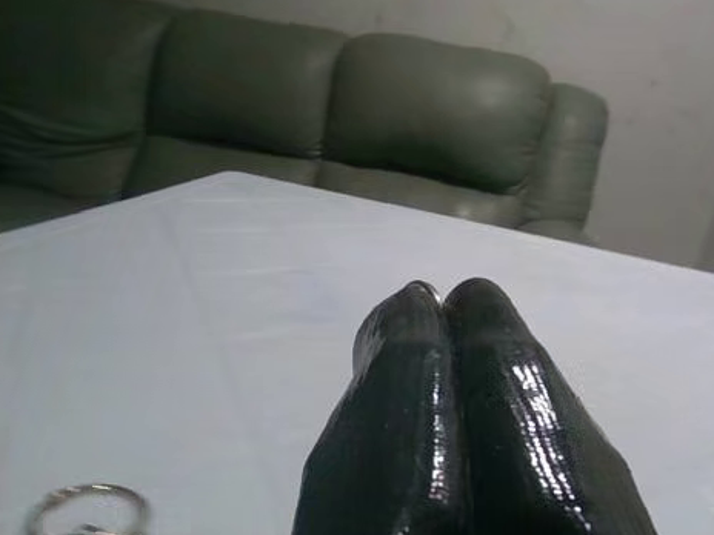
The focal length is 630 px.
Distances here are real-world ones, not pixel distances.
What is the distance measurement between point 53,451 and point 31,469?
0.014m

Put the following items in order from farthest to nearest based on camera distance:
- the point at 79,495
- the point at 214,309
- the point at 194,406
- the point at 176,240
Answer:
the point at 176,240 → the point at 214,309 → the point at 194,406 → the point at 79,495

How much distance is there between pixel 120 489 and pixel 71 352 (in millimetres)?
128

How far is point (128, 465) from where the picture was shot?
285mm

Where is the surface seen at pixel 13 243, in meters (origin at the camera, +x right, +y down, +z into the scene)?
(-0.275, -0.019, 0.513)

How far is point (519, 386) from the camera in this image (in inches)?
2.65

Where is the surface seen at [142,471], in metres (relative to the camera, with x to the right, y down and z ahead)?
(-0.095, 0.090, 0.281)

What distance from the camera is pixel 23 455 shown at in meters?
0.282

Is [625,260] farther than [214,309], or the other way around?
[625,260]

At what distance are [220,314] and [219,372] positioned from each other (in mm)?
80

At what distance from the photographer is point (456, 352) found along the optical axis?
0.250 ft

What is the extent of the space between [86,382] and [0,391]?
4.0 cm

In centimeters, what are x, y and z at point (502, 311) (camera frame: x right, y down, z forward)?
(2.0, 0.6, 8.4)

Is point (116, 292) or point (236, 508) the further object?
point (116, 292)

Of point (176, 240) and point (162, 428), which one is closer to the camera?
point (162, 428)

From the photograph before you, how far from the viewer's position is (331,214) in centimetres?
84.0

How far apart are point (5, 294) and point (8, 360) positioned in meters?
0.090

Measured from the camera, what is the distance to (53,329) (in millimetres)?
393

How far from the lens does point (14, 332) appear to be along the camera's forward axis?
0.383 metres

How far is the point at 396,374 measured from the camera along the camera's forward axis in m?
0.069

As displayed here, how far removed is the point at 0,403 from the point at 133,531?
4.64 inches

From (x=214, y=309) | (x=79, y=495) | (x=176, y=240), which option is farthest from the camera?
(x=176, y=240)

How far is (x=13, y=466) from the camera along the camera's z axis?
0.901ft
